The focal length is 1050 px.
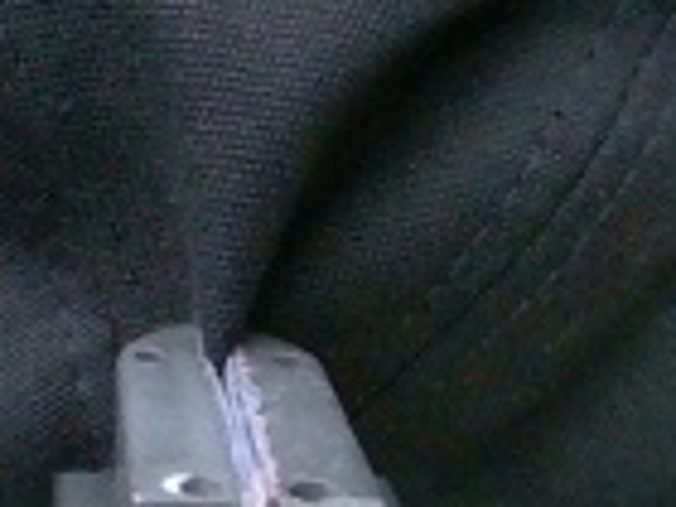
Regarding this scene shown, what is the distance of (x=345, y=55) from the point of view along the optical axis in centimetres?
10.1

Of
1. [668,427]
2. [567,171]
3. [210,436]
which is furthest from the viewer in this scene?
[668,427]

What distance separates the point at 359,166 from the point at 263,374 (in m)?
0.025

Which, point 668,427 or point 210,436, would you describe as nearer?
point 210,436

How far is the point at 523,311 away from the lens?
0.378 feet

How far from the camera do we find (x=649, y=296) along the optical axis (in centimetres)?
12.7

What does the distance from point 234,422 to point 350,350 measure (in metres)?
0.025

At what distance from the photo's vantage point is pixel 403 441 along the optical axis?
12.1 centimetres

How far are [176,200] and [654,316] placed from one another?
0.190ft

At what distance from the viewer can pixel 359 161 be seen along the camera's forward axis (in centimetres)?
11.1

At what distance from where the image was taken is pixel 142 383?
94mm

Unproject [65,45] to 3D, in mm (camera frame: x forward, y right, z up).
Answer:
(101, -27, 20)

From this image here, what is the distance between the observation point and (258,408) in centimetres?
9.2

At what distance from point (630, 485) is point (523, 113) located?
4.9 centimetres

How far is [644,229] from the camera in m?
0.118

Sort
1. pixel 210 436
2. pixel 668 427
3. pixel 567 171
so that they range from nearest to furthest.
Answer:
pixel 210 436
pixel 567 171
pixel 668 427

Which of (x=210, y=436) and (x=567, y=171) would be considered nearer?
(x=210, y=436)

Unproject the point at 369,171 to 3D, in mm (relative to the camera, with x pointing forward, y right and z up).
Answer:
(111, 3, 8)

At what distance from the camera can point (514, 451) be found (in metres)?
0.128

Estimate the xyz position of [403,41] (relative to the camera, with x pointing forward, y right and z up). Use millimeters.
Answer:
(104, 5, 20)

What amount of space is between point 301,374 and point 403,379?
21 mm
